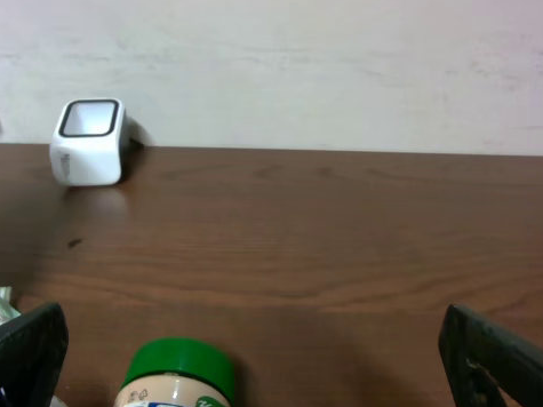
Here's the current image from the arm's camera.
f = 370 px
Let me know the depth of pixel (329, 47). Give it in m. 0.539 meters.
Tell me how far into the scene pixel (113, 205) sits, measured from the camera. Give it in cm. 45.3 centimeters.
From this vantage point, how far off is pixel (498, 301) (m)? 0.344 meters.
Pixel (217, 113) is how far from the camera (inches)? 23.1 inches.
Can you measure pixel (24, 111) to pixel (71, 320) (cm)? 44.2 centimeters.
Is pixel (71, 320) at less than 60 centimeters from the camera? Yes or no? Yes.
